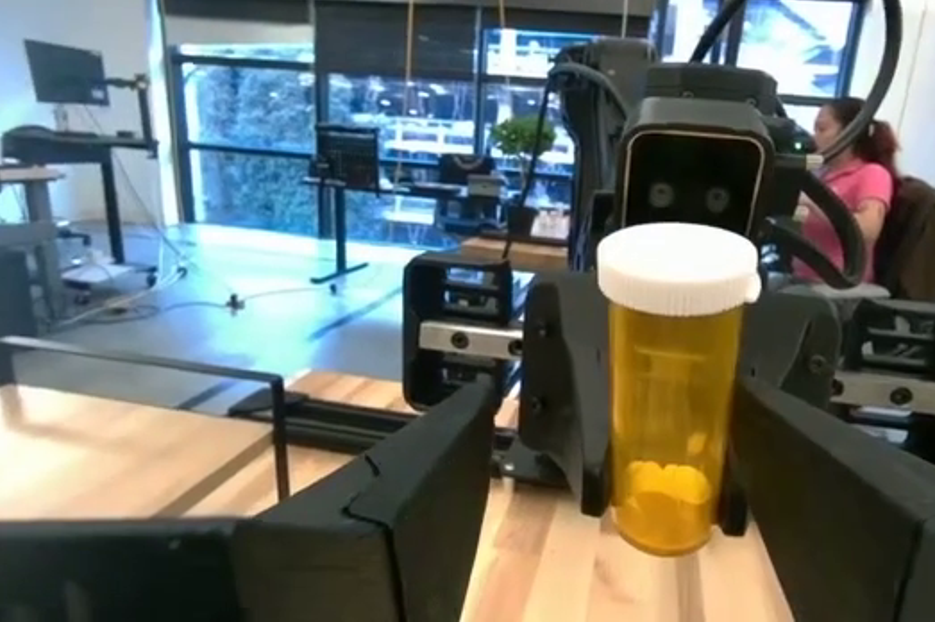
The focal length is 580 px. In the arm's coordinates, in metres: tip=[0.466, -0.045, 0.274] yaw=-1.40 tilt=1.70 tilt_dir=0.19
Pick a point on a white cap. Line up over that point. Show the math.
White cap: pixel (676, 267)
Spot straight below the gripper: (610, 406)
Gap right in the image ≈ 0.007 m
Gap up in the image ≈ -0.008 m, after correcting for the viewing angle (in raw pixels, the point is above the landing spot)
Image right, in the arm's axes = (cos(yaw), sin(yaw)) = (cos(-1.40), sin(-1.40)) = (0.170, -0.985)
Image up, in the arm's axes = (-sin(yaw), cos(yaw)) = (0.985, 0.170)
Move = gap right · image right + gap up · image up = 0.007 · (0.170, -0.985) + (-0.008) · (0.985, 0.170) = (-0.007, -0.008) m
New position = tip + move = (0.466, -0.045) + (-0.007, -0.008) = (0.459, -0.053) m
Distance to move = √((-0.007)² + (-0.008)²) = 0.011 m
Lined up already (within 0.02 m)? 0.011 < 0.02, so yes
